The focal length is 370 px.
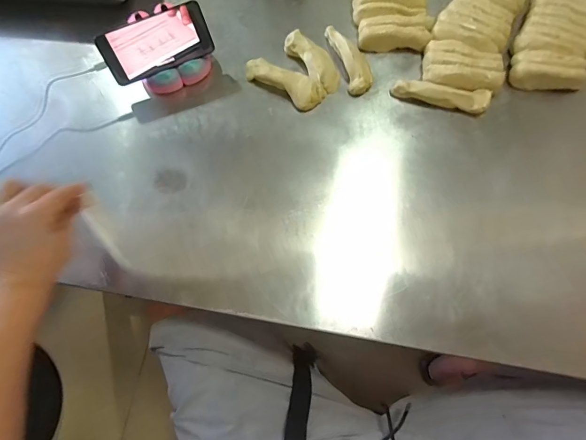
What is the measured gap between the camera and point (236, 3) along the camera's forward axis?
0.667 meters

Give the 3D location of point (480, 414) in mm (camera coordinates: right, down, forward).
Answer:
(269, 280, 528)

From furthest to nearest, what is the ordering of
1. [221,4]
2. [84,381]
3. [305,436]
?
[84,381] > [221,4] > [305,436]

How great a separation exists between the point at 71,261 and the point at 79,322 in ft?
2.767

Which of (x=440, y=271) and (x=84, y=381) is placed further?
(x=84, y=381)

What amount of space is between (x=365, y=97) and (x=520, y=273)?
35.1 cm

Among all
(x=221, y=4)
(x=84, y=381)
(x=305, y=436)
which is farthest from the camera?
(x=84, y=381)

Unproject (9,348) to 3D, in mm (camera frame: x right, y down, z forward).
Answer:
(-295, 133, 381)

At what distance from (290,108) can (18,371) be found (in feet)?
1.608

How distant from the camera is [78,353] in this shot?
1.130 m

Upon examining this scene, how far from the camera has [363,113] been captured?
23.46 inches

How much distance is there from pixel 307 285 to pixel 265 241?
86 millimetres

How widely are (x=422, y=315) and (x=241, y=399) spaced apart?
280 millimetres

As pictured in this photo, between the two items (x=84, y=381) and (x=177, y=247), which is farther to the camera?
(x=84, y=381)

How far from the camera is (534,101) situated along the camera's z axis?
1.949 ft

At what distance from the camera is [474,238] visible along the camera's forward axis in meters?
0.527

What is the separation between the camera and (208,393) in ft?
1.736

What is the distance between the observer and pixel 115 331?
3.805 feet

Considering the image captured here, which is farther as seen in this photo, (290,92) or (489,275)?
(290,92)

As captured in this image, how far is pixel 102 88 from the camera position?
60.0 cm

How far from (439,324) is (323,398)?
212mm

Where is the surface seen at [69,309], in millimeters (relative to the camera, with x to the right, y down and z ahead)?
(-695, 277, 1143)

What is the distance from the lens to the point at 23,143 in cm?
58.0
